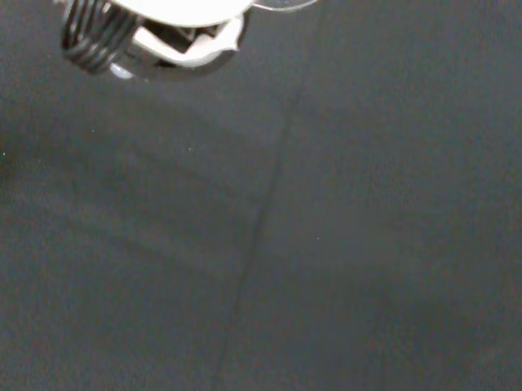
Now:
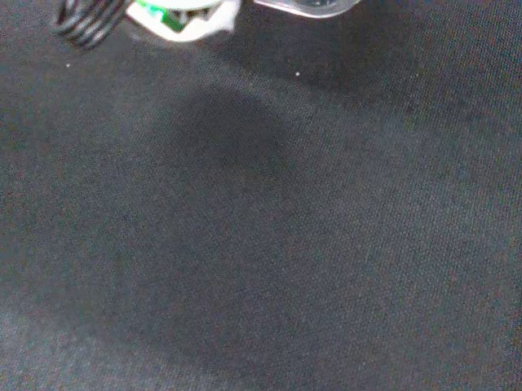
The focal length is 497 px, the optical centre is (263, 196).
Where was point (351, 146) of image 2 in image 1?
[207, 179]
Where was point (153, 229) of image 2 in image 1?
[133, 204]
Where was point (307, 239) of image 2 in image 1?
[190, 212]
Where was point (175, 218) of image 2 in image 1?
[142, 201]
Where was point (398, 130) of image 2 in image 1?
[224, 174]
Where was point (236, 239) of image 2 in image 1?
[165, 210]
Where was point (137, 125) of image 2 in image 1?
[124, 161]
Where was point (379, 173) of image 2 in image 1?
[216, 190]
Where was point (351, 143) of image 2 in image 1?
[207, 178]
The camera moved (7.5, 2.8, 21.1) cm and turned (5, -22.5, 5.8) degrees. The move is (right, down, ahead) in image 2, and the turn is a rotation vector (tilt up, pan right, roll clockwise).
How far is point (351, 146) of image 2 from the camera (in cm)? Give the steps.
Same point in image 1: (207, 179)
Lens distortion: small
Without the rotation = (207, 179) rotated by (-5, 22.5, -5.8) degrees = (407, 219)
Parallax in y = 219 - 146 = 73 px
Pixels from centre = 219 - 196 = 23 px
Depth = (focal length * move down - pixels from centre * move ahead) / parallax = (497 * 2.8 - 23 * 21.1) / 73 = (1391.6 - 485.3) / 73 = 906.3 / 73 = 12.4 cm
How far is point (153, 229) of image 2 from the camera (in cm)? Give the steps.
Same point in image 1: (133, 204)
Lens distortion: small
Without the rotation = (133, 204) rotated by (-5, 22.5, -5.8) degrees = (335, 250)
Parallax in x = 335 - 153 = 182 px
Pixels from centre = 335 - 263 = 72 px
Depth = (focal length * move right - pixels from centre * move ahead) / parallax = (497 * 7.5 - 72 * 21.1) / 182 = (3727.5 - 1519.2) / 182 = 2208.3 / 182 = 12.1 cm
